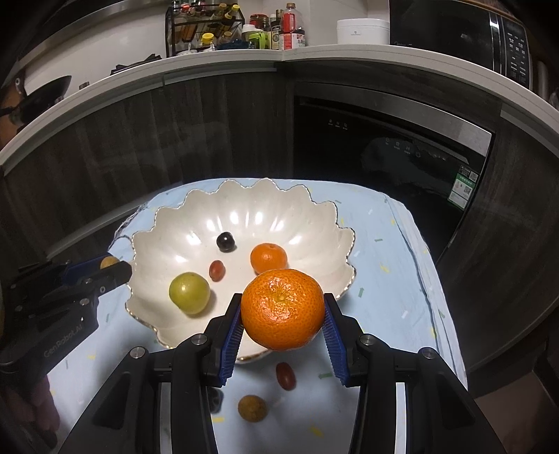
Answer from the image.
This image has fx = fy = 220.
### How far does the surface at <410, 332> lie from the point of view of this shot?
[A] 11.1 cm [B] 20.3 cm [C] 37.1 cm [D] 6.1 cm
[B] 20.3 cm

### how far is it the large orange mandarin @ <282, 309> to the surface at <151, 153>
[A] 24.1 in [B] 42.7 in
[A] 24.1 in

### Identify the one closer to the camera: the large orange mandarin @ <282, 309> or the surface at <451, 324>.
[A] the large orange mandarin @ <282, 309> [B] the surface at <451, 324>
[A] the large orange mandarin @ <282, 309>

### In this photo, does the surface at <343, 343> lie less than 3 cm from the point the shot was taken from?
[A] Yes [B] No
[B] No

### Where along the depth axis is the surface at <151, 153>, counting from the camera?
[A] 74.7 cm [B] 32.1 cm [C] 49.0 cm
[C] 49.0 cm

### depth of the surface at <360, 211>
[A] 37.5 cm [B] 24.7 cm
[A] 37.5 cm

